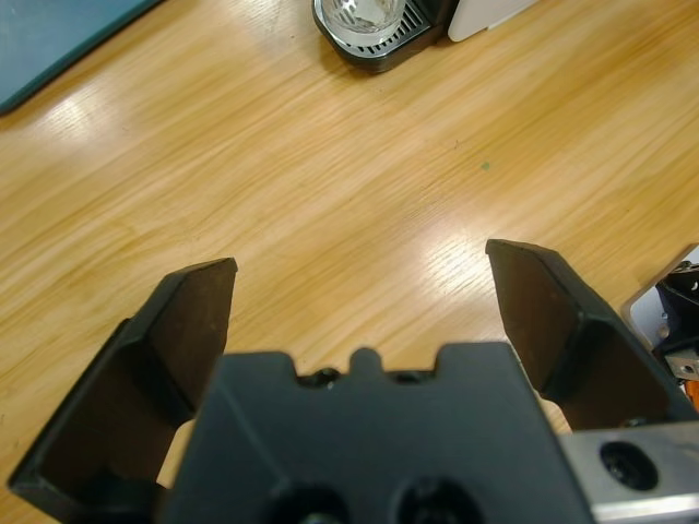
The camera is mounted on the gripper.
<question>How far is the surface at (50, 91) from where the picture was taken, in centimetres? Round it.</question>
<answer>26</answer>
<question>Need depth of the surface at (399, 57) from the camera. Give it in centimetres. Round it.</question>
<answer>27</answer>
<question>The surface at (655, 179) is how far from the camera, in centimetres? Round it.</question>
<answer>29</answer>
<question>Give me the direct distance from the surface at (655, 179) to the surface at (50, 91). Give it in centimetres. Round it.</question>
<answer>54</answer>
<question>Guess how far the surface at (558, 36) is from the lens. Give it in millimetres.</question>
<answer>300</answer>
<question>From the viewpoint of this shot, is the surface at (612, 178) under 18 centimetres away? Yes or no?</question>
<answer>no</answer>
